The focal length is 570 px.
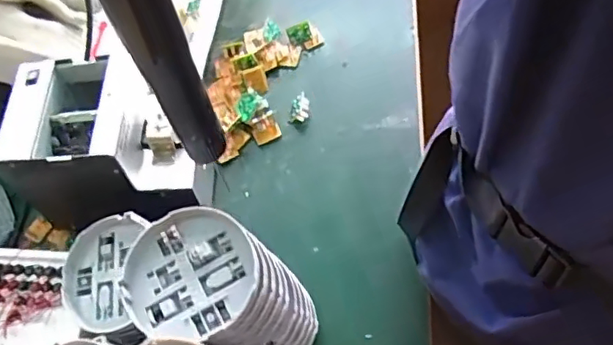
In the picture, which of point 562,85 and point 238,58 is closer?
point 562,85

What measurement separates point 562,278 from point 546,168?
9.8 centimetres

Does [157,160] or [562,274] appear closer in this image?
[562,274]

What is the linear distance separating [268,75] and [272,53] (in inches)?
1.11

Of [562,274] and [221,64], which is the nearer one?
[562,274]

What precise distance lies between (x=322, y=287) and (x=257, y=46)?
336 millimetres

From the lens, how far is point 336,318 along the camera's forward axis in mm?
553

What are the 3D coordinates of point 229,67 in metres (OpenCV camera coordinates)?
(-0.098, -0.131, 0.730)

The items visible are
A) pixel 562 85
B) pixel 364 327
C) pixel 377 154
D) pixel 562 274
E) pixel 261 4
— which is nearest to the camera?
pixel 562 85

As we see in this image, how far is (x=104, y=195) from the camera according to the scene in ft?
2.006

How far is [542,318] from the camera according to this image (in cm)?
40.8

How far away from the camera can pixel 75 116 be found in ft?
1.837

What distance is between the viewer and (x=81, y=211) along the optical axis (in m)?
0.618

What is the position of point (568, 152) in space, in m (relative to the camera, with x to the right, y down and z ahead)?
(0.125, -0.009, 0.294)

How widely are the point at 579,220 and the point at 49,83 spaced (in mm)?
492

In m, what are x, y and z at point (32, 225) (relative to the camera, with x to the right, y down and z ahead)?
(-0.321, 0.061, 0.641)

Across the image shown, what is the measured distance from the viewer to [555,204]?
1.106ft

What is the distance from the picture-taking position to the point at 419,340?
534mm

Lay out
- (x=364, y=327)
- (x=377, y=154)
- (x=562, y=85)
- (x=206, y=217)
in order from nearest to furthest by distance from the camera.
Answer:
(x=562, y=85) < (x=206, y=217) < (x=364, y=327) < (x=377, y=154)

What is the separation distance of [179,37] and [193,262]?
164 millimetres

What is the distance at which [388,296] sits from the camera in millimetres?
559

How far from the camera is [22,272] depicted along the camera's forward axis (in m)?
0.574

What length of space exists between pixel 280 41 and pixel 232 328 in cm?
44.7
